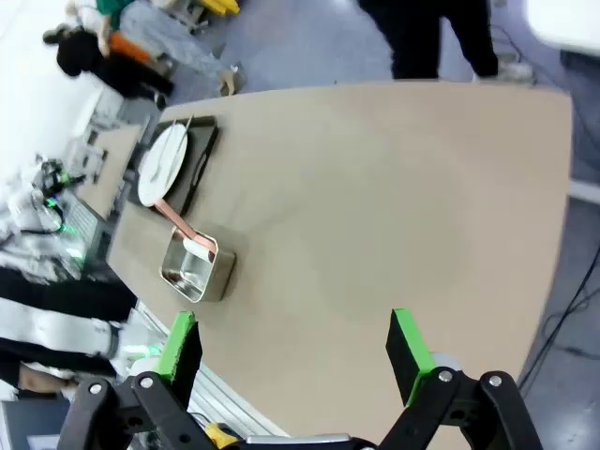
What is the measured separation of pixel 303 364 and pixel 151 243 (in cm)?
59.5

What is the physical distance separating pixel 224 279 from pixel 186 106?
2.146 ft

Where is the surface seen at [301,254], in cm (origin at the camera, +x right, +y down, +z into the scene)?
(0.0, 3.8, 55.3)

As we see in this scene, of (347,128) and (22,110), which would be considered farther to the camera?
(22,110)

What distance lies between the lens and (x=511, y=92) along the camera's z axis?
396mm

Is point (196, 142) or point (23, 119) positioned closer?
point (196, 142)

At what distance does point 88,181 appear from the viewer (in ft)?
7.545

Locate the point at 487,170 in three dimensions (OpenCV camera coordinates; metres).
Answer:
(0.247, -0.081, 0.401)

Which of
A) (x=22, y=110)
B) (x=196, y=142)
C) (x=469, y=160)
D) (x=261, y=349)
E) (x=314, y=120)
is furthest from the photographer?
(x=22, y=110)

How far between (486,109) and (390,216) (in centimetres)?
21.4

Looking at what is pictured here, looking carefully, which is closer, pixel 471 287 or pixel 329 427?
pixel 471 287

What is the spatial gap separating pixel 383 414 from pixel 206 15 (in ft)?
14.690

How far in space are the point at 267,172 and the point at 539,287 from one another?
1.686 feet

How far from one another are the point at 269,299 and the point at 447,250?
0.996ft

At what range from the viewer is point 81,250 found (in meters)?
1.794

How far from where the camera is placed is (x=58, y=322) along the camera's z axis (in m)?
0.759

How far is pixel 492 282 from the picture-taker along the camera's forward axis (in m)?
0.364

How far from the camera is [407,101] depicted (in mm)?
504

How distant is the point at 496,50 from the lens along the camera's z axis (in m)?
1.226

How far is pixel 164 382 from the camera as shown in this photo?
9.1cm

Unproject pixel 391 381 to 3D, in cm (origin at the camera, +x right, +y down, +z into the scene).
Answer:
(11.9, 19.7, 40.7)

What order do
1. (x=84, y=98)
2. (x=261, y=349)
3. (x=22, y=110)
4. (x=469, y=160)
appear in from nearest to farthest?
(x=469, y=160) < (x=261, y=349) < (x=22, y=110) < (x=84, y=98)

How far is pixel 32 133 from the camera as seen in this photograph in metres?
3.315
